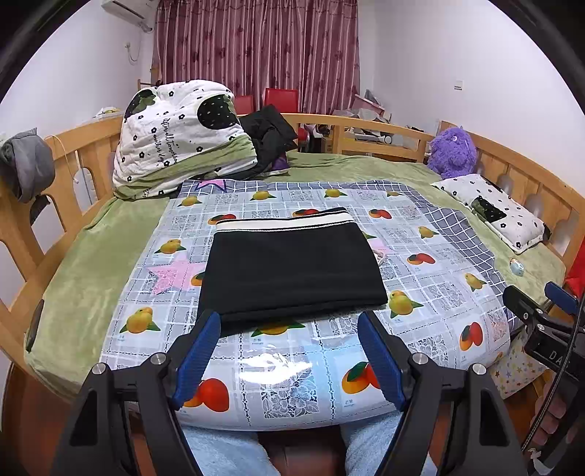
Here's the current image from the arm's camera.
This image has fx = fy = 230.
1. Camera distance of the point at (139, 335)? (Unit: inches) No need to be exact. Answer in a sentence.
The point at (139, 335) lies at roughly 12 inches from the camera.
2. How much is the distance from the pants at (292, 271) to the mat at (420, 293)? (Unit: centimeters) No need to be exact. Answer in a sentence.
The segment joining the pants at (292, 271) and the mat at (420, 293) has a length of 28 centimeters.
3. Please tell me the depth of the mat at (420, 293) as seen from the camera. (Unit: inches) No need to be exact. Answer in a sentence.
The z-distance from the camera to the mat at (420, 293) is 16 inches.
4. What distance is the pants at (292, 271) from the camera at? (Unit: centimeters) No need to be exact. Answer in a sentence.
The pants at (292, 271) lies at roughly 40 centimeters from the camera.
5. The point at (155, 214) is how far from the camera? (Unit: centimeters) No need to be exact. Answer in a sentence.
From the viewpoint of this photo, the point at (155, 214) is 67 centimeters away.
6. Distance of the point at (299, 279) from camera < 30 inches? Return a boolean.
true
